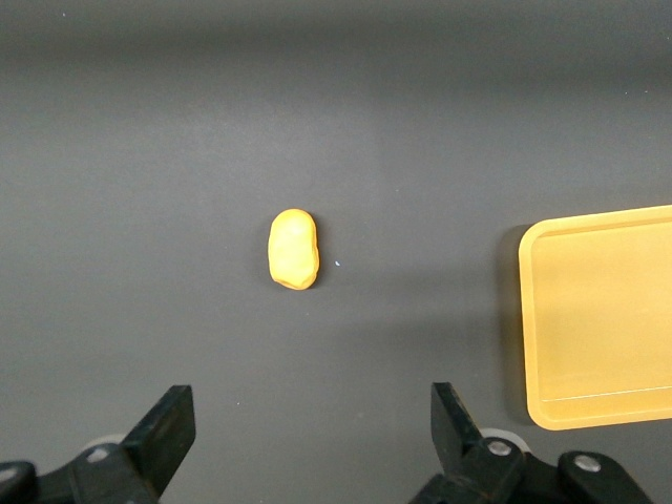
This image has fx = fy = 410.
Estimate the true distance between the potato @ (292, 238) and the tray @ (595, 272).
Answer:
37.0cm
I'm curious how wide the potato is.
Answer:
5.5cm
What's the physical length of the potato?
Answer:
8.8cm
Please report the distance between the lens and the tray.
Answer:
49.4cm
